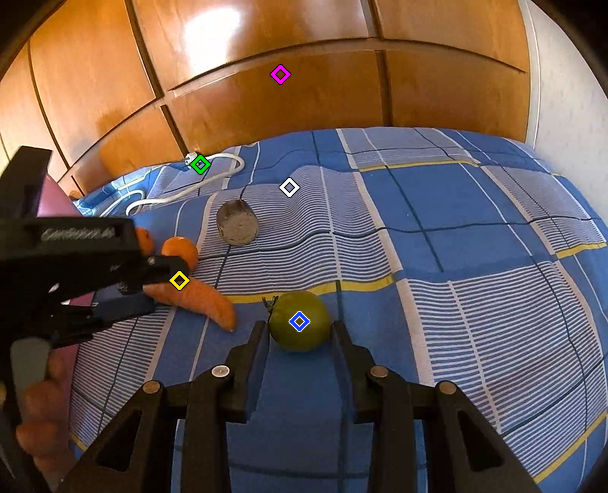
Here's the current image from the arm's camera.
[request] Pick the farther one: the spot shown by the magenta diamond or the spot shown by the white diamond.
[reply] The spot shown by the magenta diamond.
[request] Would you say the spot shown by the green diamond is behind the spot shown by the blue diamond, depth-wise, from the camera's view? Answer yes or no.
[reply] Yes.
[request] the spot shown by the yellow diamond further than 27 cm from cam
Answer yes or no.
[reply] No.
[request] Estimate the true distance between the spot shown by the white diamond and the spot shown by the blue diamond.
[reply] 16.1 cm.
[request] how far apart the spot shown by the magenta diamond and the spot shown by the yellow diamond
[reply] 35.2 cm.
